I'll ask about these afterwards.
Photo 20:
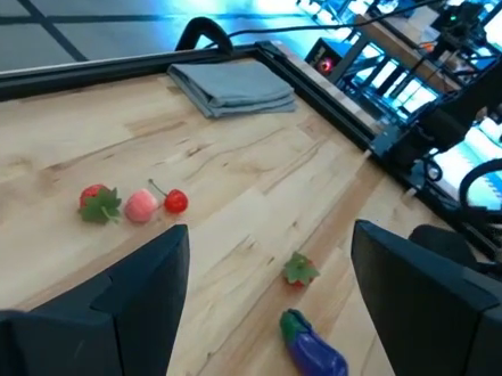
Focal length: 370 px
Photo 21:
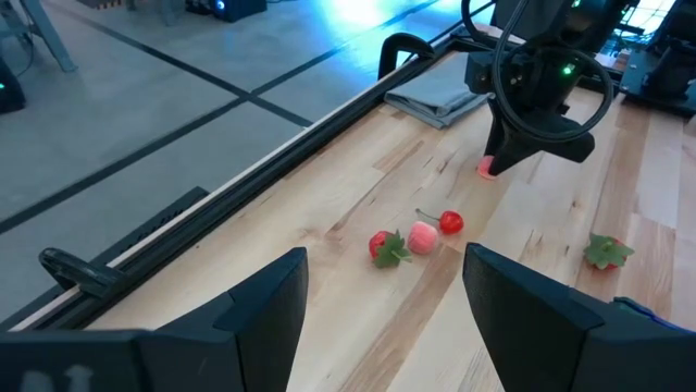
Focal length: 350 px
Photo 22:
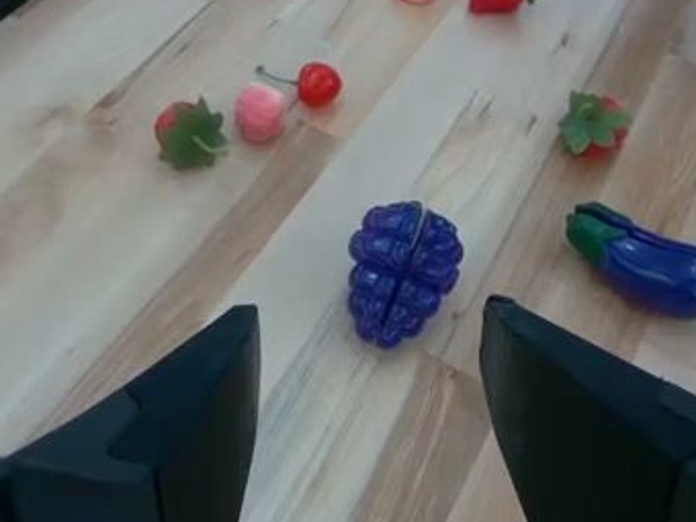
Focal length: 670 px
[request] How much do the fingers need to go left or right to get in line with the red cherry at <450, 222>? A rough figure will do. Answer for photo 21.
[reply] right: 9 centimeters
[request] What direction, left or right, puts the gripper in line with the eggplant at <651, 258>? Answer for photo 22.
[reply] right
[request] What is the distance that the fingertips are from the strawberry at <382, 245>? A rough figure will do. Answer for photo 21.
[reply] 22 centimeters
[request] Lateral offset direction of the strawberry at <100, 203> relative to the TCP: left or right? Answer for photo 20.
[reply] left
